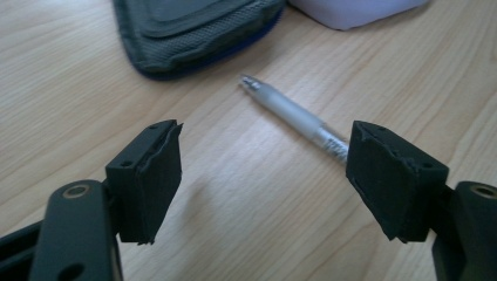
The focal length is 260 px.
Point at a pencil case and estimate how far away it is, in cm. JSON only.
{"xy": [182, 34], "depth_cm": 14.5}
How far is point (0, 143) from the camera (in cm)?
13.4
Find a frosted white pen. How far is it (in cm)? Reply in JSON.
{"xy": [300, 120], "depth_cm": 13.3}
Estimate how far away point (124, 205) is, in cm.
7.3
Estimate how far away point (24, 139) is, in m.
0.135
